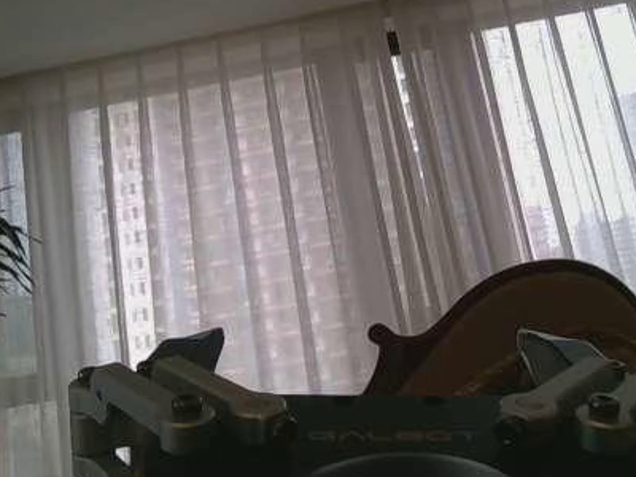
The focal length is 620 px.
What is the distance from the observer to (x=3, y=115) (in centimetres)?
281.0

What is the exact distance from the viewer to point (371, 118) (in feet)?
8.41

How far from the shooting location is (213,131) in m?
2.64

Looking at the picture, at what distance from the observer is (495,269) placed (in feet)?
7.85

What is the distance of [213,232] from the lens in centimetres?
258.0

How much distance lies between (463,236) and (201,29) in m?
1.33

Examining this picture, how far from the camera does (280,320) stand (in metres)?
2.49

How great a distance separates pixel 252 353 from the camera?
8.168 ft

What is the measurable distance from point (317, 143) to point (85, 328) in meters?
1.22

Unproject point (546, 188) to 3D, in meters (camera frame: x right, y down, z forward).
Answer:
(0.907, -0.200, 2.428)

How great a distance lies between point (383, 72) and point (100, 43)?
1148 millimetres

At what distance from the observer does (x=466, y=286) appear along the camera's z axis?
2400 millimetres

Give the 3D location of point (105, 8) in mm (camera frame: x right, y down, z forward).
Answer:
(-750, -815, 2178)

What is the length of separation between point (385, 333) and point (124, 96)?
161.8 cm

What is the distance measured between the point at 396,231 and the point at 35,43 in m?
1.57

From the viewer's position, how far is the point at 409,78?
8.459 feet

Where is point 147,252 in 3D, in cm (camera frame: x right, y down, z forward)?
(-70.2, 5.2, 260.8)

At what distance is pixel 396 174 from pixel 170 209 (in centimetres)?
94.7
